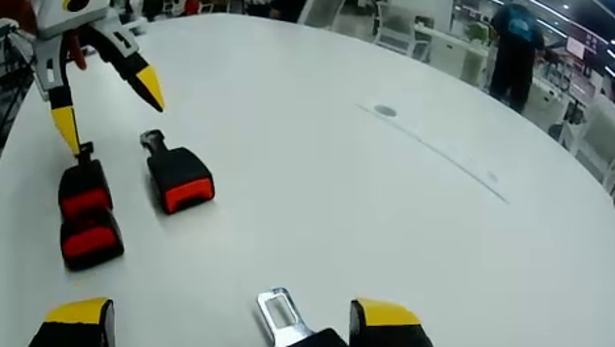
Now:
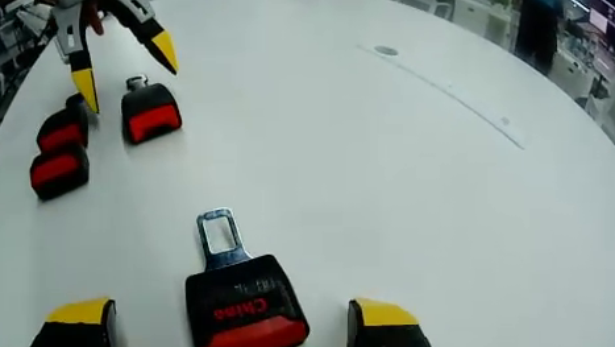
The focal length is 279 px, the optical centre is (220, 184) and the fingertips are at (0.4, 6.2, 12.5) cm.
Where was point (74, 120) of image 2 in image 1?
[98, 183]
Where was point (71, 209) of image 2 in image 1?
[110, 282]
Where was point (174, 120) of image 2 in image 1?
[206, 190]
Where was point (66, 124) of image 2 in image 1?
[91, 188]
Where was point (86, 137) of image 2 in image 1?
[110, 201]
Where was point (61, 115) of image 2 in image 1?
[76, 172]
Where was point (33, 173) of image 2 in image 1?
[64, 243]
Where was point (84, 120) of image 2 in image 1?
[104, 181]
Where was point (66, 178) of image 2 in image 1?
[102, 251]
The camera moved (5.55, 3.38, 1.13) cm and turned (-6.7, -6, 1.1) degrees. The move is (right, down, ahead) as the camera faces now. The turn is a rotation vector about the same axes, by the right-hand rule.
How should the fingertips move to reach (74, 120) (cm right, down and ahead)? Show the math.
Same point in image 1: (98, 183)
Lens distortion: too large to triangulate
Estimated depth ≈ 23.8 cm
Right of the camera ≈ -14.1 cm
Down from the camera ≈ -6.1 cm
Offset = (right, down, depth) - fingertips = (-14.1, -6.1, 23.8) - (0.4, 6.2, 12.5) = (-14.5, -12.3, 11.3) cm
Is that point where the fingertips would close? no
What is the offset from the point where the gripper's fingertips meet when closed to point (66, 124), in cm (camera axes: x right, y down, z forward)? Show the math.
Same point in image 1: (91, 188)
Lens distortion: too large to triangulate
Estimated depth ≈ 23.4 cm
Right of the camera ≈ -14.8 cm
Down from the camera ≈ -5.7 cm
Offset = (right, down, depth) - fingertips = (-14.8, -5.7, 23.4) - (0.4, 6.2, 12.5) = (-15.2, -11.9, 10.9) cm
Is that point where the fingertips would close? no
